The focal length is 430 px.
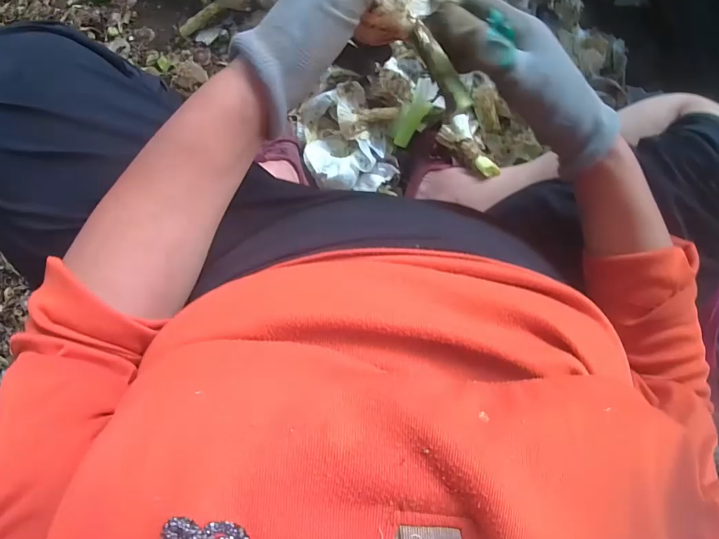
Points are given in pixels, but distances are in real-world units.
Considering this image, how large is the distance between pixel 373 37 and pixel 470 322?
189 mm

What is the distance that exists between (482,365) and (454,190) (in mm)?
345

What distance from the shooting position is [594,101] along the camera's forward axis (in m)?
0.219

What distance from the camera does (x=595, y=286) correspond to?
0.259 meters

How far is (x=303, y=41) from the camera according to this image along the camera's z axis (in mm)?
205

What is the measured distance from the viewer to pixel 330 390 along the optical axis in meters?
0.136

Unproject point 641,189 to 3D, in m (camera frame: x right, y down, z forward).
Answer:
(0.183, -0.051, 0.229)

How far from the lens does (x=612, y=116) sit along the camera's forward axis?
22.5 centimetres

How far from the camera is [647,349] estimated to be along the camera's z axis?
237mm

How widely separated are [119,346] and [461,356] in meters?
0.180

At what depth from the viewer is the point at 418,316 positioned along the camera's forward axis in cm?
17.6

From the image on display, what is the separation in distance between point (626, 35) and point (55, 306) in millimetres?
901

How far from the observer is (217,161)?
0.223m

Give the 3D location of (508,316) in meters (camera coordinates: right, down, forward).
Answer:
(0.068, 0.021, 0.185)

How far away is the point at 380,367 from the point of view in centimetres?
14.9

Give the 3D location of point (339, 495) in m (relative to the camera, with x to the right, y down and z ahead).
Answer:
(-0.005, 0.069, 0.119)
